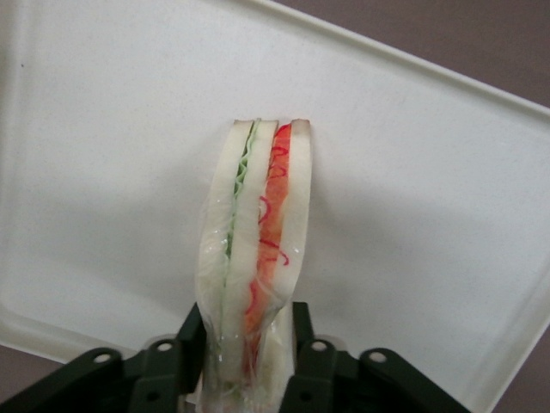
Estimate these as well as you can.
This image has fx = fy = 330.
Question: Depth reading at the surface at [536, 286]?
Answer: 22.3 cm

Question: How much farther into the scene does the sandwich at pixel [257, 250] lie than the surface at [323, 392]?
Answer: 5.4 cm

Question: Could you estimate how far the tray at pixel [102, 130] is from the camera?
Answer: 20.6 cm

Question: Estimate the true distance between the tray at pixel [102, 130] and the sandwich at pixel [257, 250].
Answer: 13.7 cm

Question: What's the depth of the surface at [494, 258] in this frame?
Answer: 21.8 cm

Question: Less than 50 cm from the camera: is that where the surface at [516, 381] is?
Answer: yes

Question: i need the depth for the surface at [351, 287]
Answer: 22.7 cm

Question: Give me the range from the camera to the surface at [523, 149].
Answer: 20.0 cm

